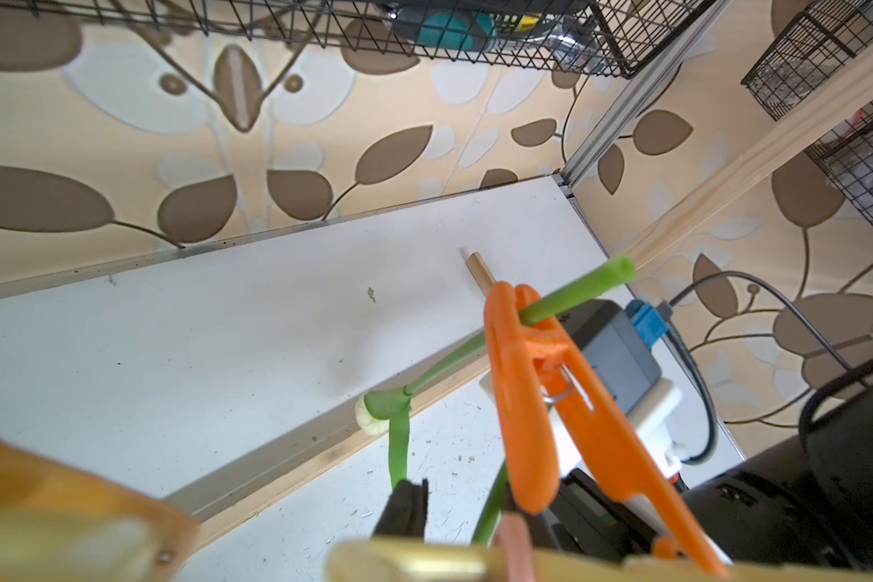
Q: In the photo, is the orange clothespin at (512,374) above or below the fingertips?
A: above
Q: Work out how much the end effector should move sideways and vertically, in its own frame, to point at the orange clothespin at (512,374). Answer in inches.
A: right: 0.5 inches, up: 1.2 inches
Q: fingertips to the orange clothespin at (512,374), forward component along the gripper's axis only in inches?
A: 0.3 inches
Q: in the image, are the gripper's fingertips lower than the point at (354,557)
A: no
